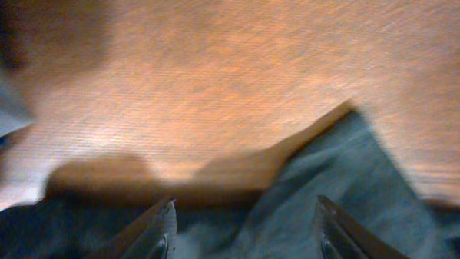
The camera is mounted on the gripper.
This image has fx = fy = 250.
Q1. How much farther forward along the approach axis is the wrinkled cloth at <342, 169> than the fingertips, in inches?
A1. 2.7 inches

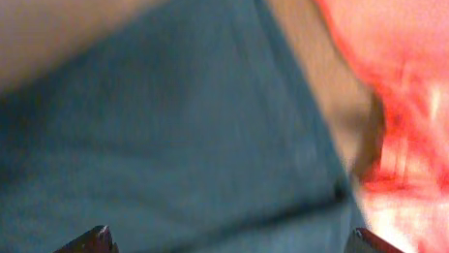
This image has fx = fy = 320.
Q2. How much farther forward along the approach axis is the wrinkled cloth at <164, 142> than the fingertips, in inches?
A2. 7.4 inches

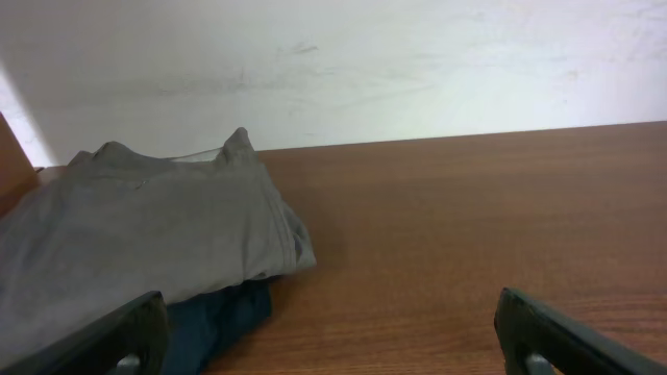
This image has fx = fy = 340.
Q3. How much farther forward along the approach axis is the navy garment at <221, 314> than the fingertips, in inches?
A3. 4.7 inches

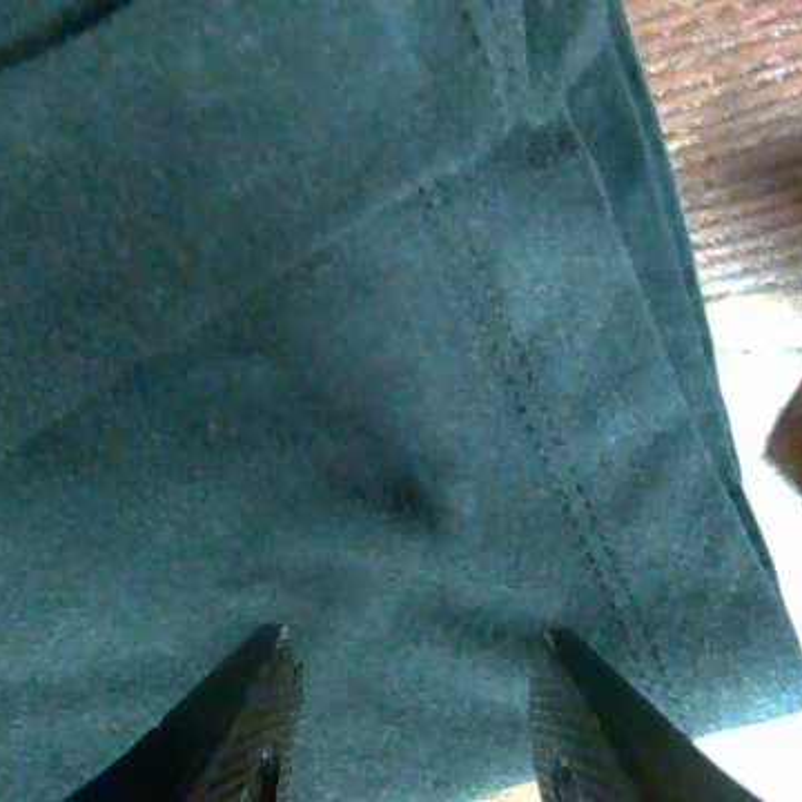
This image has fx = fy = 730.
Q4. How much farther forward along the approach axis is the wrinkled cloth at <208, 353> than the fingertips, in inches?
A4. 1.6 inches

